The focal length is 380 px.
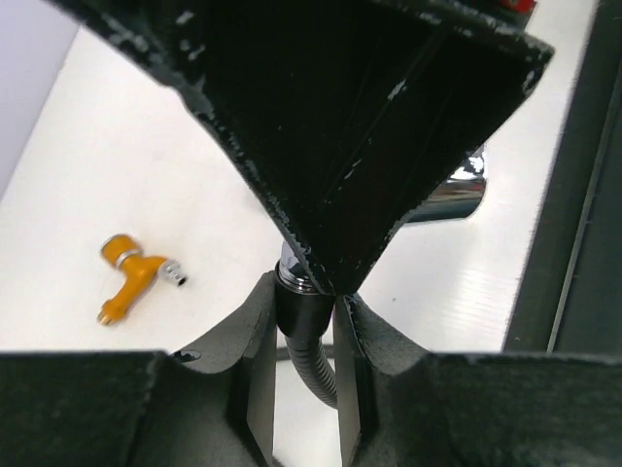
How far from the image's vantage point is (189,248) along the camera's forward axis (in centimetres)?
44.5

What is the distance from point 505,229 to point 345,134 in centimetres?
31.8

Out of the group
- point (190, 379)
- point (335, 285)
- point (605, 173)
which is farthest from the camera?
point (605, 173)

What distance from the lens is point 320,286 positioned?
0.110m

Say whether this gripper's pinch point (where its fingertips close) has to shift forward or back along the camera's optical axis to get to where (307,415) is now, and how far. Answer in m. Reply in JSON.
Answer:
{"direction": "forward", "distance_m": 0.213}

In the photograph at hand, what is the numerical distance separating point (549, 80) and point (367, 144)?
382 millimetres

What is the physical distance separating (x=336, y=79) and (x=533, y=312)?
32.9 cm

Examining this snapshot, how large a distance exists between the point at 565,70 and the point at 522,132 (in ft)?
0.240

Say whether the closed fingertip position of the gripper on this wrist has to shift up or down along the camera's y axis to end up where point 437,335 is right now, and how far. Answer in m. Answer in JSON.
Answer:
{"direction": "down", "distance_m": 0.070}

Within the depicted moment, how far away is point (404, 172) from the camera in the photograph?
8.9cm

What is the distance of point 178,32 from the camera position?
5.0 cm

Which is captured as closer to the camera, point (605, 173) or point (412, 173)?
point (412, 173)

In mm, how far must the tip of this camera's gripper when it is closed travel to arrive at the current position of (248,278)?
274

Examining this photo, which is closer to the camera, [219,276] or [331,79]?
[331,79]

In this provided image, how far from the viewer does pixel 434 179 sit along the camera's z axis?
0.088 meters

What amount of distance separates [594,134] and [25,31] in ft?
2.389

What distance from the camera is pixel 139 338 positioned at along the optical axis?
43.9 centimetres

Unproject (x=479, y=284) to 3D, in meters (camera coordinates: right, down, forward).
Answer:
(0.150, 0.041, 0.343)

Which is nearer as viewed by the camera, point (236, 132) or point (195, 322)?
point (236, 132)

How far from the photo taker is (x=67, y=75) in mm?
585

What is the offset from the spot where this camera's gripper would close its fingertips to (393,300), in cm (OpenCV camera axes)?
(7.8, 4.1, 21.4)

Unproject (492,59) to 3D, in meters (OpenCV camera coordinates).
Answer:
(0.032, -0.032, 0.068)

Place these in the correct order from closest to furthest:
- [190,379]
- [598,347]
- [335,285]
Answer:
[190,379] < [335,285] < [598,347]

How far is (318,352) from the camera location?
13.7cm

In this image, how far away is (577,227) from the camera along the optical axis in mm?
329

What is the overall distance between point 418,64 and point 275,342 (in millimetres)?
62

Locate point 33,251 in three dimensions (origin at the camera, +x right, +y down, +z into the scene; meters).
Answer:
(-0.388, 0.017, 0.523)
